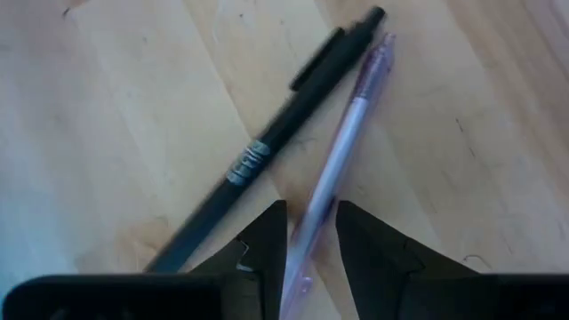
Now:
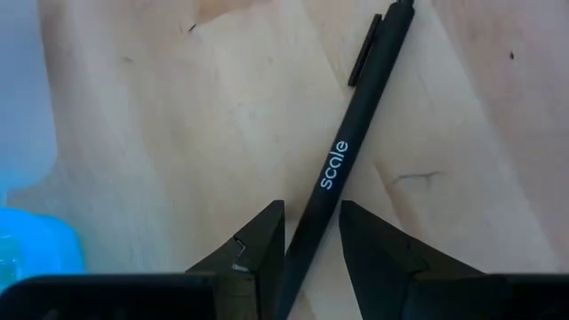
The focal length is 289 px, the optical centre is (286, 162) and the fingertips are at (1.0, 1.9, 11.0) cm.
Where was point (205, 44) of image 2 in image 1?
[81, 30]
